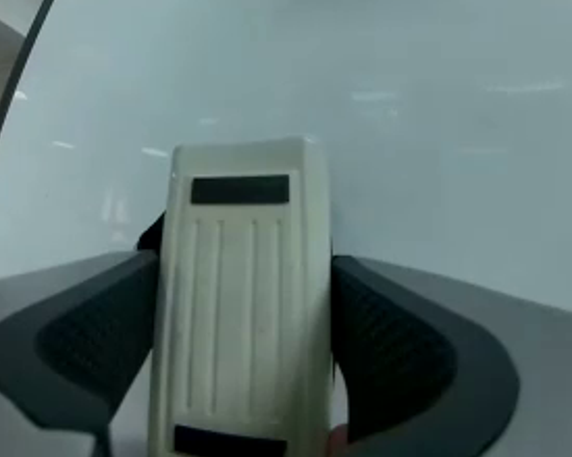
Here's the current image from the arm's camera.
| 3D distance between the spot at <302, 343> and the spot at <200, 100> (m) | 0.15 |
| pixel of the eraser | <244, 343> |
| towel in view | 0 |
